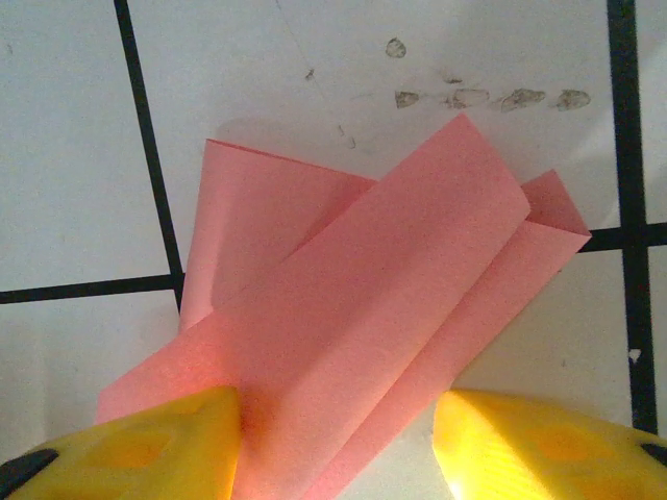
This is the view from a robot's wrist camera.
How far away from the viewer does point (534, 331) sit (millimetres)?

81 mm

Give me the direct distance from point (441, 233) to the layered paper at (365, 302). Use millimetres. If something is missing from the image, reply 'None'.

19 mm

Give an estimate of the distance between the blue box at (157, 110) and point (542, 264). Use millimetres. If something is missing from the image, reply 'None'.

None

